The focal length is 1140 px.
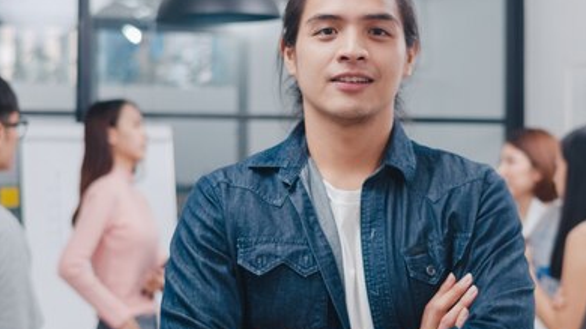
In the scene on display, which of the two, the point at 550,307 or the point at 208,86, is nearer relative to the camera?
the point at 550,307

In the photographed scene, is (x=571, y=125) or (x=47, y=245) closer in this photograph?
(x=47, y=245)

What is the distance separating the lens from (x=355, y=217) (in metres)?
1.47

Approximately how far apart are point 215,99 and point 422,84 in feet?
3.76

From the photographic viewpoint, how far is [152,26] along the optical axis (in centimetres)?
504

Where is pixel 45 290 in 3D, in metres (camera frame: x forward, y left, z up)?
(4.37, 0.94, -0.48)

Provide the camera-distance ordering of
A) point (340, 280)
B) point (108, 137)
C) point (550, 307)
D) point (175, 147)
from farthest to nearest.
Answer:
point (175, 147) > point (108, 137) > point (550, 307) > point (340, 280)

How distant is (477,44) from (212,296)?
460 centimetres

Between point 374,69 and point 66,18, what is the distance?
12.1 feet

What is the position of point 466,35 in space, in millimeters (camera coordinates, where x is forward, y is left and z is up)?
(5828, -893, 666)

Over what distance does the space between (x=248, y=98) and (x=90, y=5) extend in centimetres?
83

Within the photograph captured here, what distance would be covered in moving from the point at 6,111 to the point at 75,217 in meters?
1.46

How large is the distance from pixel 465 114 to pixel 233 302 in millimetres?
4491

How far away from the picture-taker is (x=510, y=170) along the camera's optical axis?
3.67 metres

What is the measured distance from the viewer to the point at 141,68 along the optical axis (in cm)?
504

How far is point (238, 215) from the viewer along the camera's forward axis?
1.46 m

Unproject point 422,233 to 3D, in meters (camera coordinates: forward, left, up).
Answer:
(1.45, -0.17, -0.09)

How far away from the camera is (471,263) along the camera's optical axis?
1.48m

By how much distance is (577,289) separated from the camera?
2.91 m

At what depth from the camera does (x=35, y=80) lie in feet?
16.1

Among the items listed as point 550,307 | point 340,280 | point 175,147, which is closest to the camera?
point 340,280

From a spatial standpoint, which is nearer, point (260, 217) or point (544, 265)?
point (260, 217)

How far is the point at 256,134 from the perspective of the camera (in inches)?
207
